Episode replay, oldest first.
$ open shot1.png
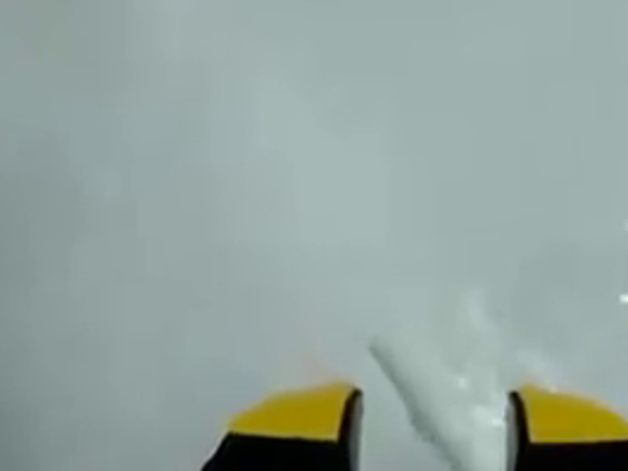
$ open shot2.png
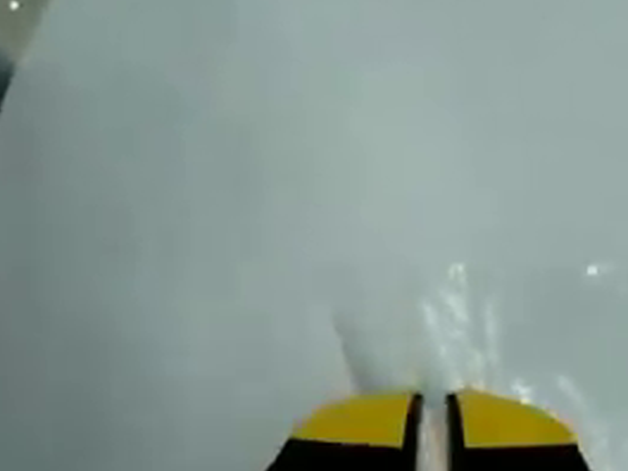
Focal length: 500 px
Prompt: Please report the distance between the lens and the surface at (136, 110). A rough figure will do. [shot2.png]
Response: The depth is 246 mm.

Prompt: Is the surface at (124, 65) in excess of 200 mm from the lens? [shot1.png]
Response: yes

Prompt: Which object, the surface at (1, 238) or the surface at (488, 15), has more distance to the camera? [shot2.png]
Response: The surface at (488, 15) is deeper.

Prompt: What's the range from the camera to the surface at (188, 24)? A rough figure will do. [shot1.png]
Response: Around 317 mm.

